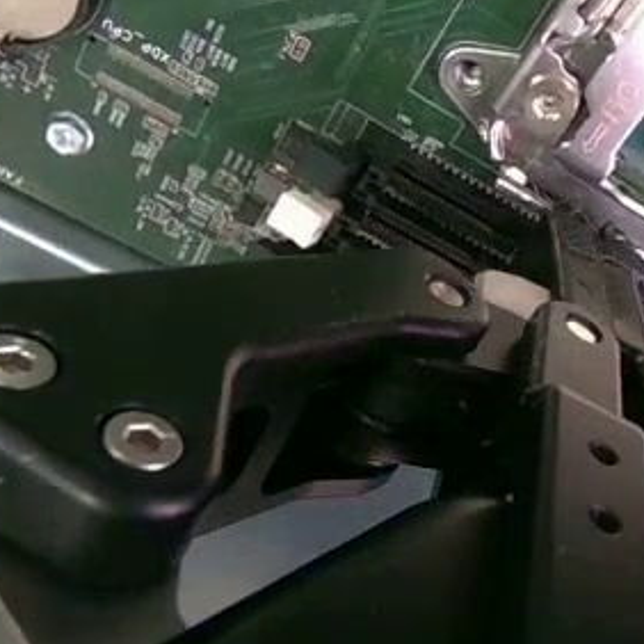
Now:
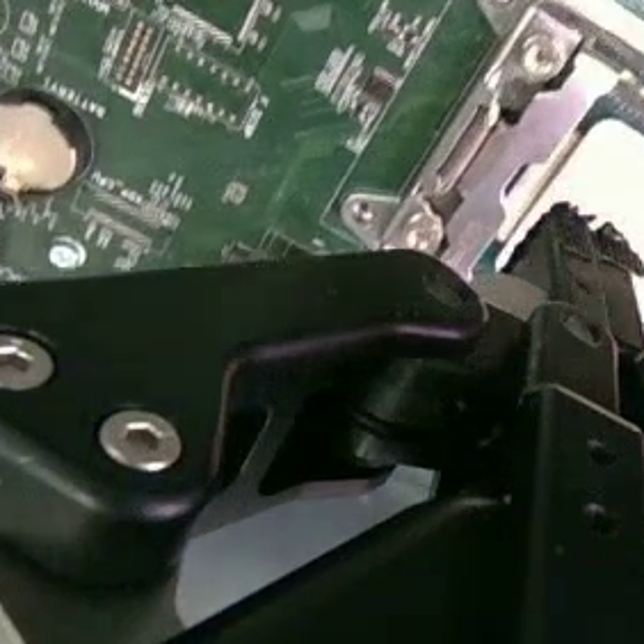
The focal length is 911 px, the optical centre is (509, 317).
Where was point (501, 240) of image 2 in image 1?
out of view
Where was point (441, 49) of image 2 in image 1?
out of view
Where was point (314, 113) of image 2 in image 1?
out of view
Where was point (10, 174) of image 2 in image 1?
out of view
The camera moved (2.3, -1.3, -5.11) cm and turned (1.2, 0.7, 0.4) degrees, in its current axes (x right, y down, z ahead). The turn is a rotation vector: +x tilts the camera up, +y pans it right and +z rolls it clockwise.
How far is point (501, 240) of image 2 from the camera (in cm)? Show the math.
In image 1: out of view, so can't triangulate
Depth ~ 19.3 cm
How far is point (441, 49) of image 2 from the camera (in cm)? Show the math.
In image 1: out of view, so can't triangulate
Depth ~ 17.8 cm
